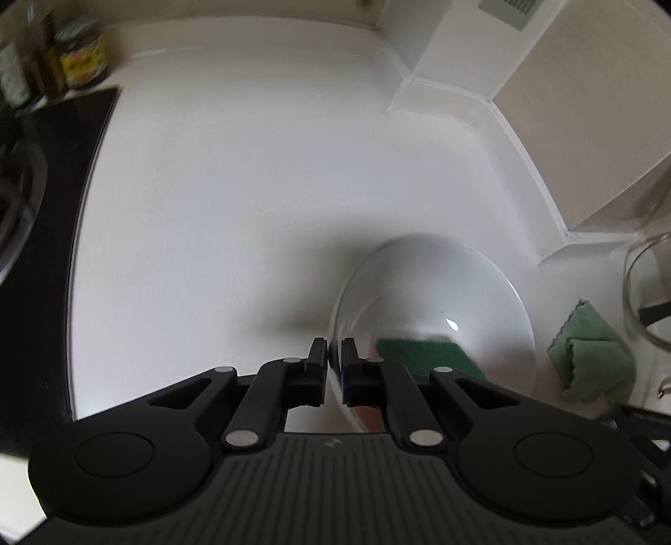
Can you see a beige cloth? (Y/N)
N

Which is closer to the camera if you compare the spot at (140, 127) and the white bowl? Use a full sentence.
Looking at the spot at (140, 127) and the white bowl, what sits nearer the lens is the white bowl.

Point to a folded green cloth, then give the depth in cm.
(591, 348), 29cm

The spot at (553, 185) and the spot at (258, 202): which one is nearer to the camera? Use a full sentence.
Between the spot at (553, 185) and the spot at (258, 202), the one that comes first in depth is the spot at (258, 202).

